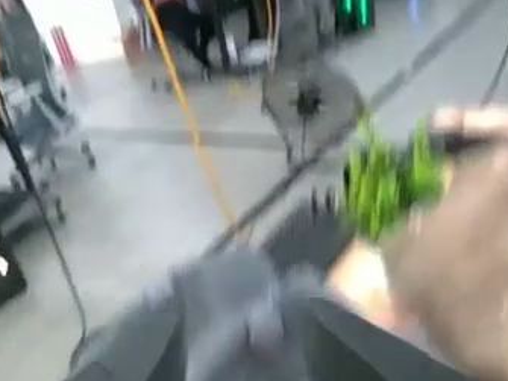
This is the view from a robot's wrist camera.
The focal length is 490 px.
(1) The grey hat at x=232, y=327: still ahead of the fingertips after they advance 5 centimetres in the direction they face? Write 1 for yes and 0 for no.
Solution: 1
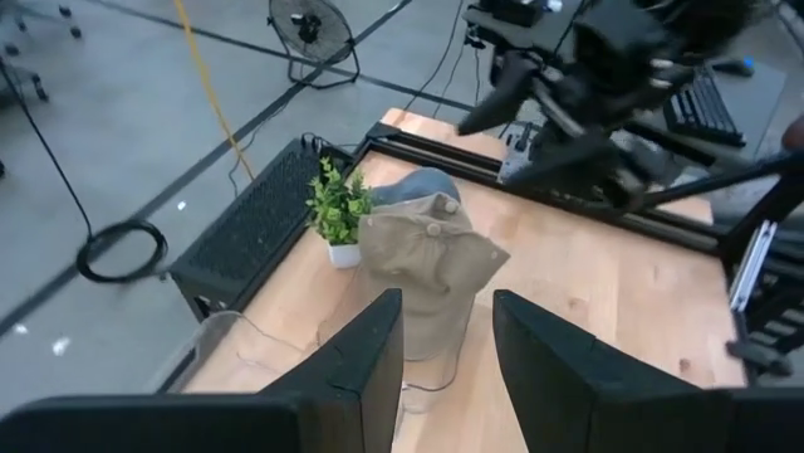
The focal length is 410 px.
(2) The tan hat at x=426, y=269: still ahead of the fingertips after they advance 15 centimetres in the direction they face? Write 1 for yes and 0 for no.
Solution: 1
